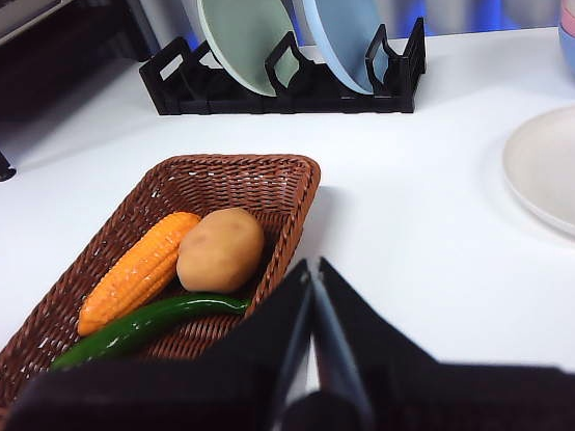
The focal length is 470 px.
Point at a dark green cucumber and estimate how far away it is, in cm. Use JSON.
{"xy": [144, 327], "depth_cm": 36.5}
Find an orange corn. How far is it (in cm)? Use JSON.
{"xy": [140, 269], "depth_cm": 39.8}
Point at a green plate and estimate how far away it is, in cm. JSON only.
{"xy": [245, 26], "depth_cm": 66.8}
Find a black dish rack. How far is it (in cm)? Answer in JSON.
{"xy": [284, 102], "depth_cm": 65.8}
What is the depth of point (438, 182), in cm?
49.6
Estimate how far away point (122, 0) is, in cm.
88.4
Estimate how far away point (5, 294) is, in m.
0.49
